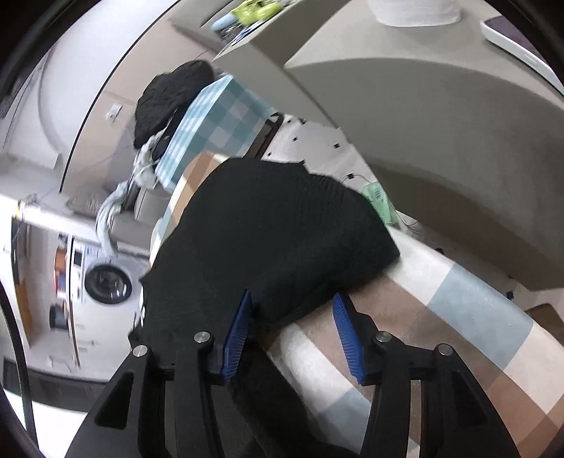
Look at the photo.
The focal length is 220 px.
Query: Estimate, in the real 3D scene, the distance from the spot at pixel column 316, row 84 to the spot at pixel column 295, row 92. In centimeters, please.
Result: approx. 42.1 cm
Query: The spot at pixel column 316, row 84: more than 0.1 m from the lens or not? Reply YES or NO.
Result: YES
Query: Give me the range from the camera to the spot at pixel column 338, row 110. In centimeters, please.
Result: approx. 20.8 cm
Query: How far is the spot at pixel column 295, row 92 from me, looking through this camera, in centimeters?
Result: approx. 50.2 cm
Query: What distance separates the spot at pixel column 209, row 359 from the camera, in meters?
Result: approx. 0.066 m
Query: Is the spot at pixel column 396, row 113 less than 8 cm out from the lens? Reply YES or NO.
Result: NO
